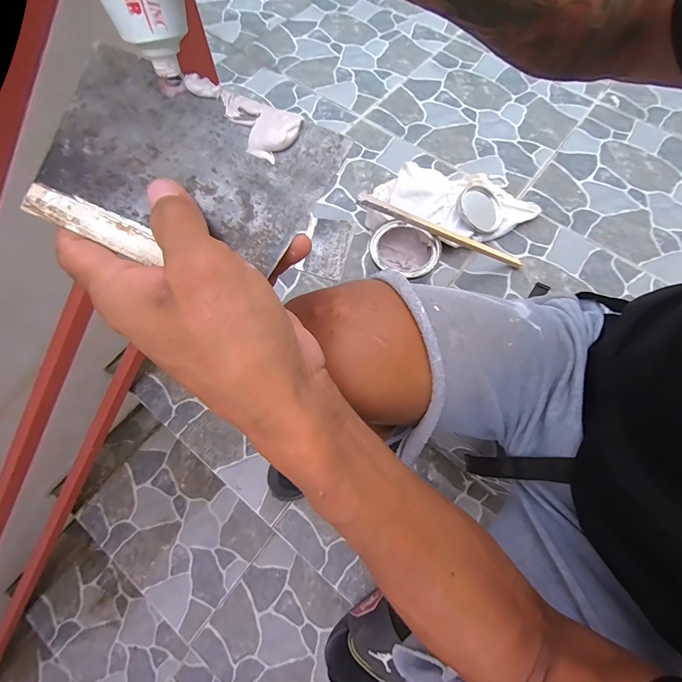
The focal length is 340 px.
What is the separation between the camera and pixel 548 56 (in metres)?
0.24

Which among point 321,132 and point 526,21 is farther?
point 526,21

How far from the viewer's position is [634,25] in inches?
8.82

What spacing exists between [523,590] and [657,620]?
0.08 meters

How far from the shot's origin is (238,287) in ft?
0.41

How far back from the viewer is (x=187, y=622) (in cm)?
70.2

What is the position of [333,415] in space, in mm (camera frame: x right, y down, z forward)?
(-3, 33, 154)

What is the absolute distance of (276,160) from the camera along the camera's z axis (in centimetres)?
16.0

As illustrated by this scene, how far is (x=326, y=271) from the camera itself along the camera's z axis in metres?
0.62

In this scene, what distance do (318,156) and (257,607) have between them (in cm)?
86.9

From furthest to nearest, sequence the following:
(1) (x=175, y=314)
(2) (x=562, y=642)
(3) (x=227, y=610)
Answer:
(3) (x=227, y=610) → (2) (x=562, y=642) → (1) (x=175, y=314)

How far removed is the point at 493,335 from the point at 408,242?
30.5 centimetres

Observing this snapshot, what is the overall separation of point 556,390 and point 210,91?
0.37 meters

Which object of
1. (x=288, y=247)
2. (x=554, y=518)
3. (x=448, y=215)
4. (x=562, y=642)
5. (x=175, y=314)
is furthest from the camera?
(x=448, y=215)

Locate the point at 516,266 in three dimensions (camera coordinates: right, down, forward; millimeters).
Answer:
(318, -134, 624)

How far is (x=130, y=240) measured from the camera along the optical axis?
159mm

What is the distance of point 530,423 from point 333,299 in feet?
0.87

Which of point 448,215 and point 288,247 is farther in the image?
point 448,215

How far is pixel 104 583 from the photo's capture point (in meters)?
0.90

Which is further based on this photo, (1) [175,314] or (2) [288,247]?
(2) [288,247]

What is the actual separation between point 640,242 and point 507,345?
607 millimetres

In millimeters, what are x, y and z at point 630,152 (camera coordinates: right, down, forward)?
(628, -408, 747)

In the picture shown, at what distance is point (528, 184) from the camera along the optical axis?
711 millimetres
